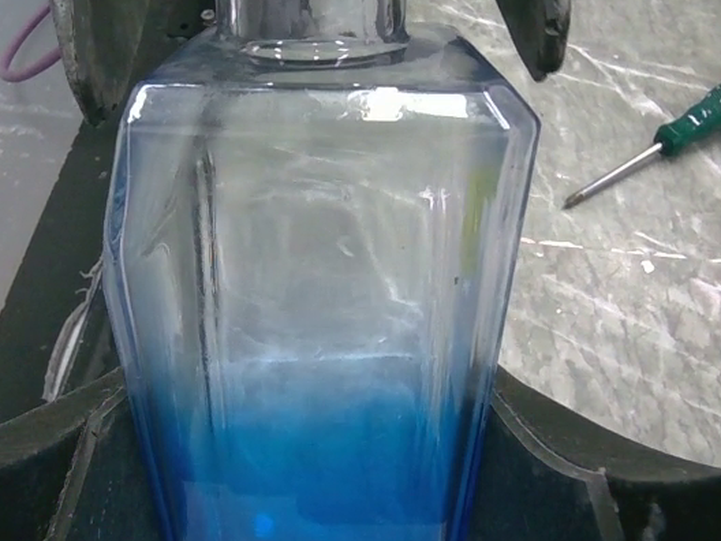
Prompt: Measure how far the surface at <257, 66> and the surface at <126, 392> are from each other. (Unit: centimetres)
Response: 5.8 cm

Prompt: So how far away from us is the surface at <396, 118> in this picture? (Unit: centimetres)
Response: 7.6 cm

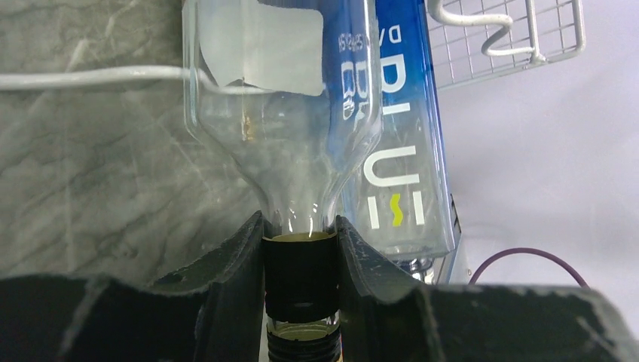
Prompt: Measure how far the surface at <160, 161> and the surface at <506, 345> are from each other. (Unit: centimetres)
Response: 12.7 cm

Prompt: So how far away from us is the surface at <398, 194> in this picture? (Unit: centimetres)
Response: 18.4 cm

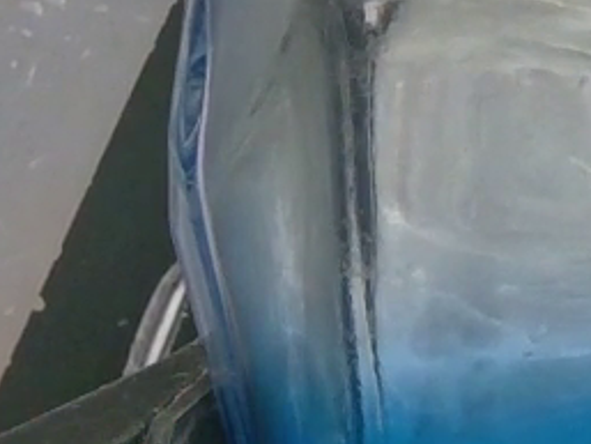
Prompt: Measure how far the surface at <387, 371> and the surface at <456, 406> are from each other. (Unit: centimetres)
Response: 0.7 cm

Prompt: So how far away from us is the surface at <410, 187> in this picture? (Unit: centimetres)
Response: 8.6 cm

